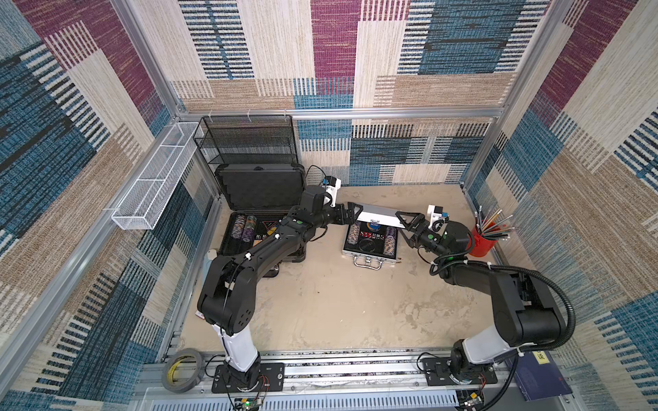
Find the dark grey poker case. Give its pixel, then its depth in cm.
(254, 197), 102.3 cm
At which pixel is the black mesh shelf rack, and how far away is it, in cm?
(232, 139), 105.5 cm
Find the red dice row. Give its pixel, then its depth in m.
(363, 233), 1.041 m
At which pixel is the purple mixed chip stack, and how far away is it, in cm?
(247, 233), 102.1 cm
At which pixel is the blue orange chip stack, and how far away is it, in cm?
(236, 233), 102.2 cm
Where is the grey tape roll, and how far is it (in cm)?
(196, 354), 77.1 cm
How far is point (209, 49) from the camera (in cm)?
79.6
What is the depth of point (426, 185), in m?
1.251
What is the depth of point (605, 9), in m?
0.618
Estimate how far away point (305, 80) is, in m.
0.877
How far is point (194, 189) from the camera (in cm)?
108.6
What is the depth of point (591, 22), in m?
0.651
